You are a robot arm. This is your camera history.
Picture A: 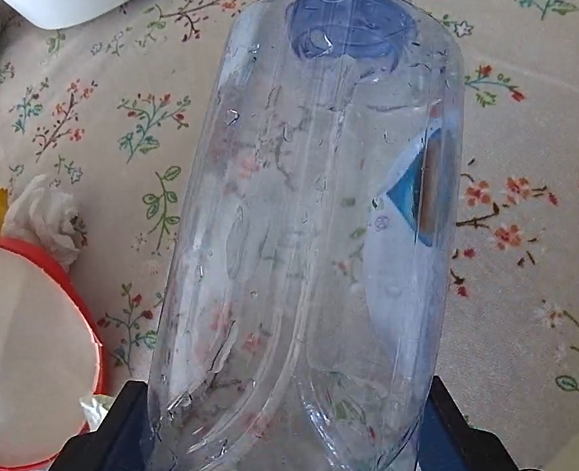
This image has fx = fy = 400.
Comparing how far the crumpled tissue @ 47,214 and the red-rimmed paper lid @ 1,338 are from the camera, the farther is the crumpled tissue.
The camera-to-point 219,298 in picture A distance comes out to 4.0 inches.
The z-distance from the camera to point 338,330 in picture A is 3.9 inches.
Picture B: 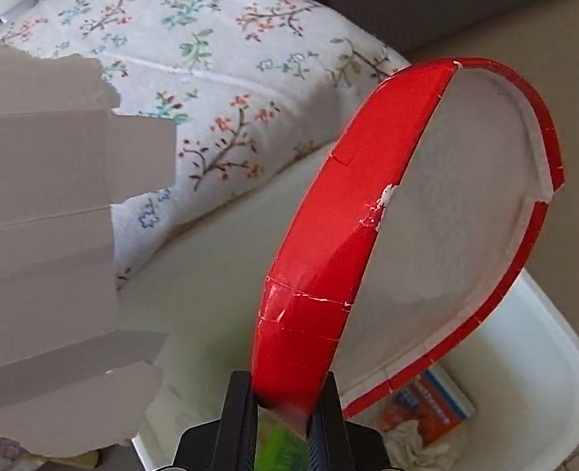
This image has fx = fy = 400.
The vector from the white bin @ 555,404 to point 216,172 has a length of 8.8 inches.
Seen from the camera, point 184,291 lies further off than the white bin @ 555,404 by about 2.9 inches.
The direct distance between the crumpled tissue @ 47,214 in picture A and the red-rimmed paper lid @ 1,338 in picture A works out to 2.6 inches.
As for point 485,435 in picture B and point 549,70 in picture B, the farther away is point 549,70 in picture B.
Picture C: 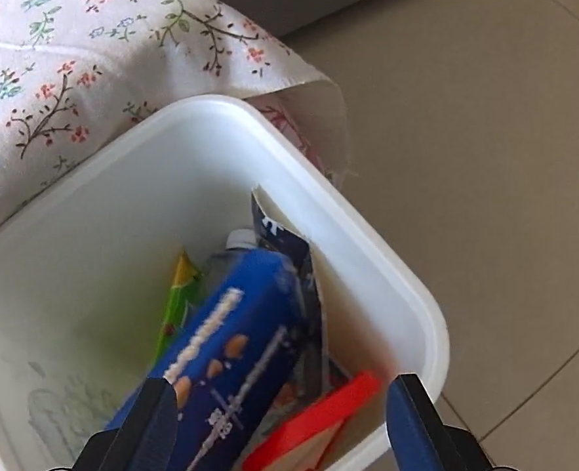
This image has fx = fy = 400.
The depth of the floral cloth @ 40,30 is 10.2 inches.
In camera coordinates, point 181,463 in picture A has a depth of 3.6 inches.
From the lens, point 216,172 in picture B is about 9.6 inches away.
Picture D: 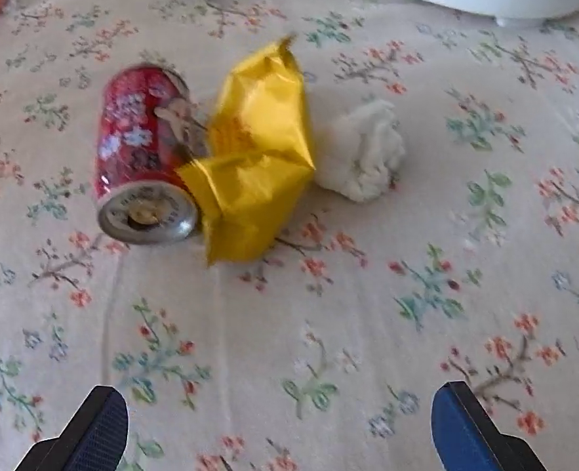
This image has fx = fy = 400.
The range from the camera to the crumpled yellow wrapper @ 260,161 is 7.7 inches.
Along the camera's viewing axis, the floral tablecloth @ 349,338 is 7.6 inches out.
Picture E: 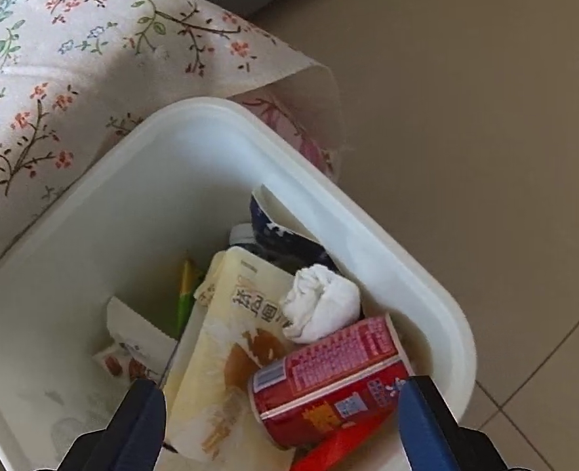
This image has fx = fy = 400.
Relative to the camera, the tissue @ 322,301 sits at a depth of 10.6 inches.
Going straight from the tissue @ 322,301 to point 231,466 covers 4.4 inches.
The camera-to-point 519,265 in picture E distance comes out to 17.5 inches.
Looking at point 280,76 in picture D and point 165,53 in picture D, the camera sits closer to point 280,76 in picture D.
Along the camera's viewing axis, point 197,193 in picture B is 9.6 inches out.
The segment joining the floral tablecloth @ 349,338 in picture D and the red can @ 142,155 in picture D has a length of 4.7 inches.
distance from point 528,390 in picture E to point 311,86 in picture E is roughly 13.9 inches
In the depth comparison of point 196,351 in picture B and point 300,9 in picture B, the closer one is point 300,9 in picture B.
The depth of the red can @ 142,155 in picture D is 7.8 inches.
